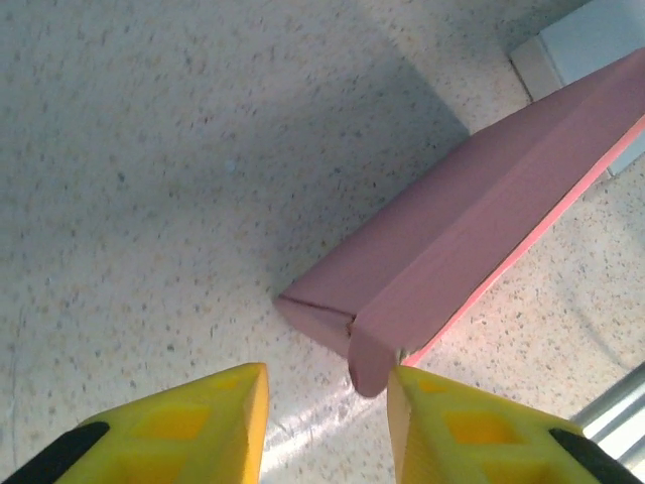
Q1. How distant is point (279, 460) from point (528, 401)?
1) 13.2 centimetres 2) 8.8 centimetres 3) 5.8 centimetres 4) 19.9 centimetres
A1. 4

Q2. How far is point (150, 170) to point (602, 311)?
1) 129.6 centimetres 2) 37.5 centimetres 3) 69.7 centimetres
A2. 2

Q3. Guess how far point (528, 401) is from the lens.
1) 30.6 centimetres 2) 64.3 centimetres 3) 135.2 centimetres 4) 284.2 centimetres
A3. 1

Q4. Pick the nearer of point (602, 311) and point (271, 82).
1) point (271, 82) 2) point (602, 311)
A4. 1

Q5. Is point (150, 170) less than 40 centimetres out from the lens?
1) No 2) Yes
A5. 2

